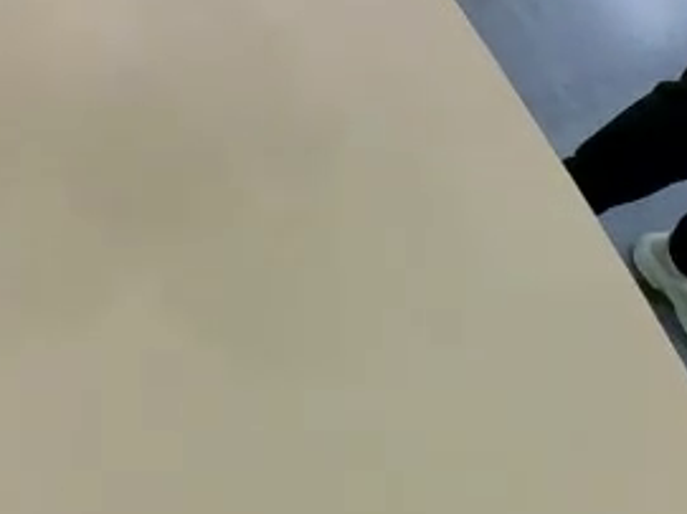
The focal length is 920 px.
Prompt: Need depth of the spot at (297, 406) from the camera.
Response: Approximately 69.1cm.

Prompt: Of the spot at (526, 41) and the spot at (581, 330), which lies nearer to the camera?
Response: The spot at (581, 330).

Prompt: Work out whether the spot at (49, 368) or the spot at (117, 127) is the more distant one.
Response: The spot at (117, 127).

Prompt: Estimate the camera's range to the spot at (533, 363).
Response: Approximately 75.6cm.

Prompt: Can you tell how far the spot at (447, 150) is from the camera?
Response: Approximately 83.1cm.

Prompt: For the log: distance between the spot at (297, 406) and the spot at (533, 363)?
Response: Approximately 20.6cm.

